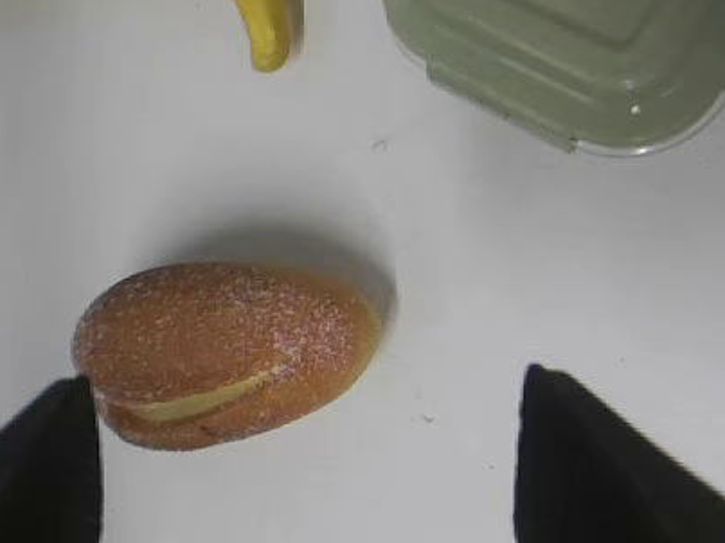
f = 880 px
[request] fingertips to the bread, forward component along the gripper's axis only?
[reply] 13.8cm.
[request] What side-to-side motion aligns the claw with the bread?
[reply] Left by 2.3cm.
